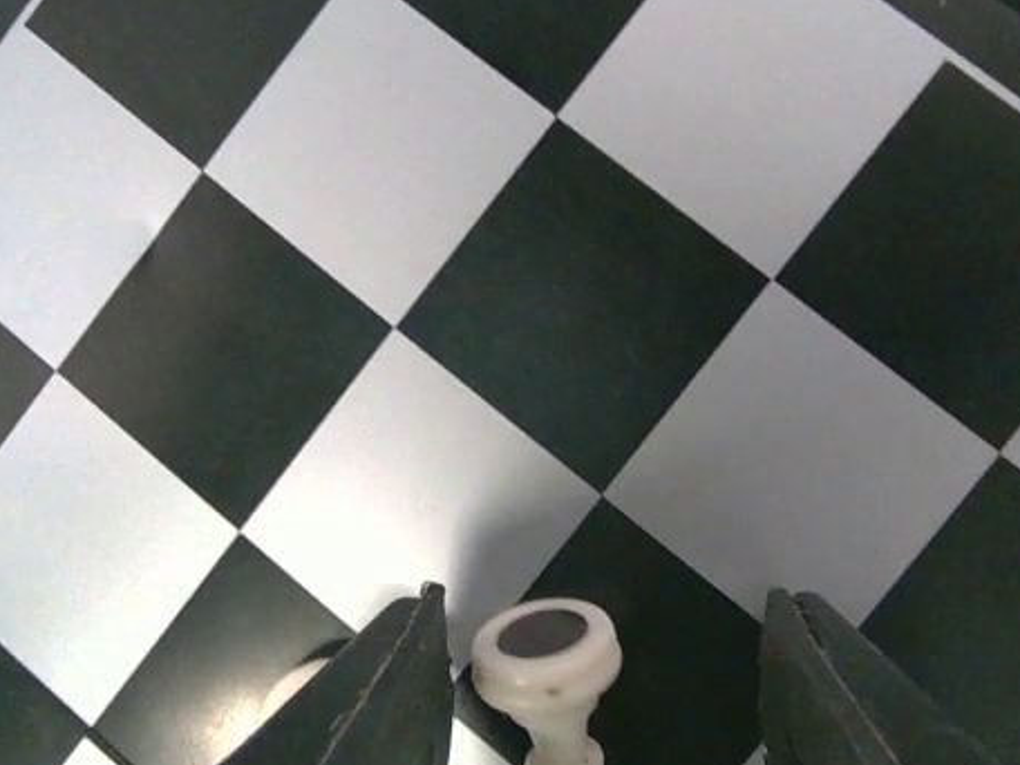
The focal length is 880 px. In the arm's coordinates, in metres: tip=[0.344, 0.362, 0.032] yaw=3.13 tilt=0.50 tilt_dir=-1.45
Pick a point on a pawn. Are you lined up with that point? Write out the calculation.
Pawn: pixel (546, 656)
Going straight down, the gripper lands at: (604, 640)
Error right in the image ~ -0.006 m
Error up in the image ~ -0.001 m
Image right, in the arm's axes = (cos(yaw), sin(yaw)) = (cos(3.13), sin(3.13)) = (-1.000, 0.012)
Image up, in the arm's axes = (-sin(yaw), cos(yaw)) = (-0.012, -1.000)
Move = error right * image right + error up * image up = -0.006 * (-1.000, 0.012) + (-0.001) * (-0.012, -1.000) = (0.006, 0.001) m
Goal = tip + move = (0.344, 0.362) + (0.006, 0.001) = (0.350, 0.363) m
Length of the move = sqrt(0.006**2 + 0.001**2) = 0.006 m
Lined up (within 0.02 m)? 0.006 < 0.02, so yes
